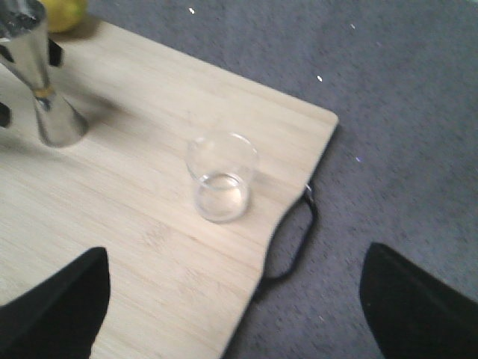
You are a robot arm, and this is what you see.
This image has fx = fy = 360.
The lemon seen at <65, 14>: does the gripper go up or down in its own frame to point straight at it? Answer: Go up.
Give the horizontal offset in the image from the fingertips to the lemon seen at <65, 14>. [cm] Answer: Estimate: 16.7 cm to the left.
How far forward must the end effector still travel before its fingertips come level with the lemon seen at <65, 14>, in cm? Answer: The lemon seen at <65, 14>: 29.2 cm.
